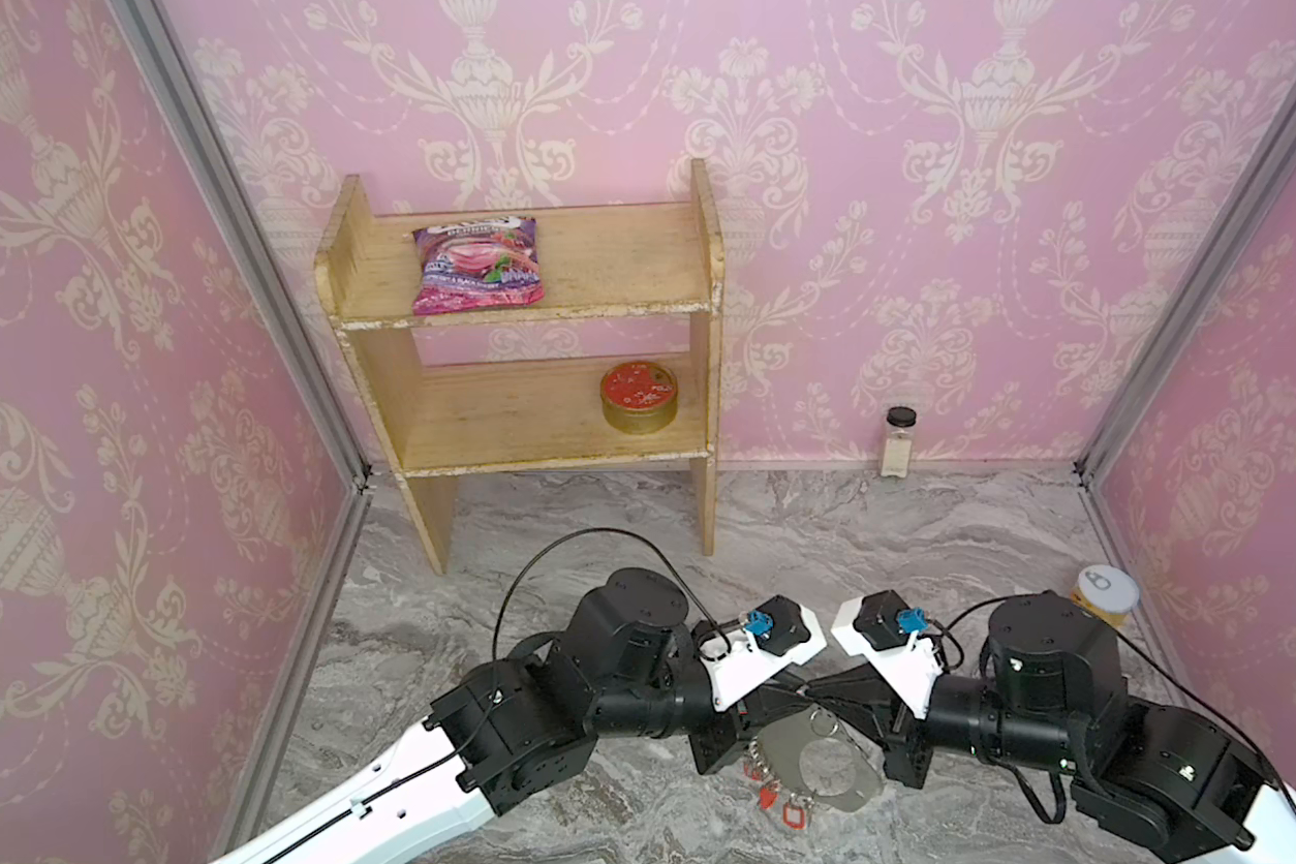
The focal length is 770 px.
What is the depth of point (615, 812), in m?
0.880
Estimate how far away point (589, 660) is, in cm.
48.0
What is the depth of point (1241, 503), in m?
0.949
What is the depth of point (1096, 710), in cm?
46.3
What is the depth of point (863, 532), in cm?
115.1
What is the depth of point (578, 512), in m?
1.180
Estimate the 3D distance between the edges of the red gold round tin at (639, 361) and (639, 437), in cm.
10.5
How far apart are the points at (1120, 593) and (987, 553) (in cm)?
18.4
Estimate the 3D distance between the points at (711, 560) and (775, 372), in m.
0.293
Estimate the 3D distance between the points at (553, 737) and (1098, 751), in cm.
33.7
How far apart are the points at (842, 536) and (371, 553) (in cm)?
69.9
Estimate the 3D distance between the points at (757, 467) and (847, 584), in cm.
27.1
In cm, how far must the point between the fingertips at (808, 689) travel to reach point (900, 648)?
12.9
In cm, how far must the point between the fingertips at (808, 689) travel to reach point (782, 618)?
14.0
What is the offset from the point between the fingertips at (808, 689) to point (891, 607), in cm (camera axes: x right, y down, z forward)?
3.8, -7.8, -11.0
